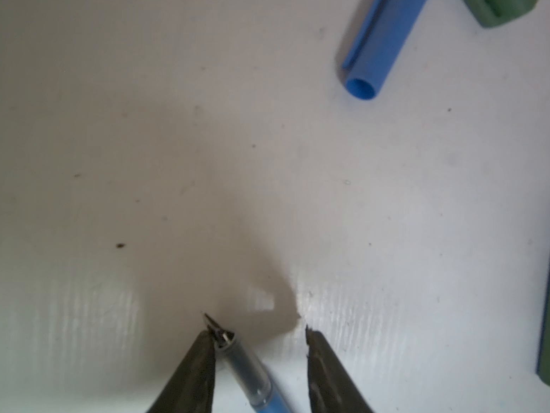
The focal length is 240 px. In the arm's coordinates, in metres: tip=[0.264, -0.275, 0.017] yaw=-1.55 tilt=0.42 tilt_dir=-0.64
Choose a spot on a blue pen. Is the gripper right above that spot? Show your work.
Blue pen: at (250, 374)
Where the gripper would land: (254, 333)
Error right in the picture ≈ -0.002 m
Error up in the picture ≈ -0.016 m
Picture right, in the arm's axes = (cos(yaw), sin(yaw)) = (cos(-1.55), sin(-1.55)) = (0.021, -1.000)
Picture up, in the arm's axes = (-sin(yaw), cos(yaw)) = (1.000, 0.021)
Move = error right × picture right + error up × picture up = -0.002 × (0.021, -1.000) + (-0.016) × (1.000, 0.021) = (-0.016, 0.002) m
Target = tip + move = (0.264, -0.275) + (-0.016, 0.002) = (0.248, -0.273) m
Length of the move = √((-0.016)² + 0.002²) = 0.016 m
Lined up (within 0.02 m)? 0.016 < 0.02, so yes
